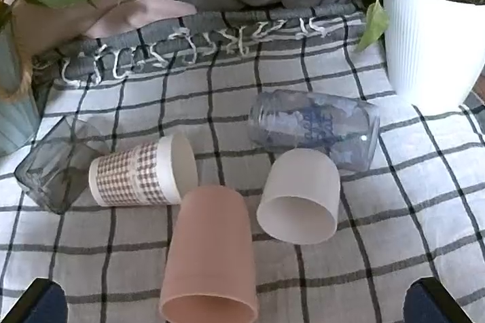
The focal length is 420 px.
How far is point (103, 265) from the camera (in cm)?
37.4
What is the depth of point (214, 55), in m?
0.56
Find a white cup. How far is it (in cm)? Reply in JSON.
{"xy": [300, 199], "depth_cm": 33.3}
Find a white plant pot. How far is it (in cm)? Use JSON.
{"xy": [439, 49], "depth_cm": 38.0}
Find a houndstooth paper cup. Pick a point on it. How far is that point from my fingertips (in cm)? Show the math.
Where the fingertips would meet: at (237, 277), depth: about 12.9 cm
Houndstooth paper cup: at (140, 172), depth: about 37.2 cm
Ahead = object depth - fingertip depth = 37.2 - 12.9 = 24.3 cm
Right of the fingertips: about -8.5 cm
Down from the fingertips: about -2.8 cm
Total distance = sqrt(ahead^2 + right^2 + down^2) = sqrt(24.3^2 + (-8.5)^2 + (-2.8)^2) = 25.9 cm
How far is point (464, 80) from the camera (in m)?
0.41
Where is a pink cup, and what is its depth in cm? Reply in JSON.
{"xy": [208, 263], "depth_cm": 29.1}
